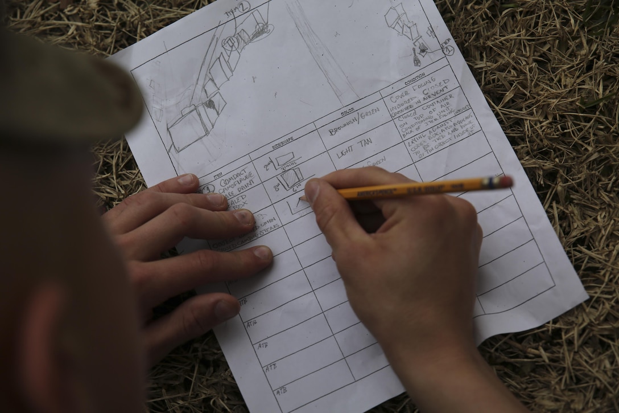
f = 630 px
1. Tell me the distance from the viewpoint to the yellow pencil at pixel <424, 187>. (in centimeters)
40.1 centimeters
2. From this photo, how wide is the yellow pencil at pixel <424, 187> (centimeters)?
0.6 centimeters
